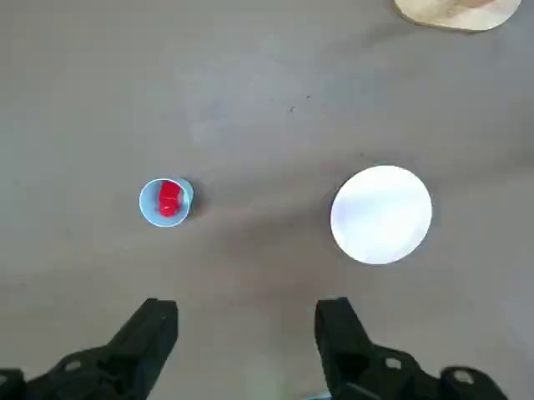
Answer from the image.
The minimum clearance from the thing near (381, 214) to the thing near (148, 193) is 23.8 cm.
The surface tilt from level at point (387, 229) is 2 deg.
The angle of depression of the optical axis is 77 deg.
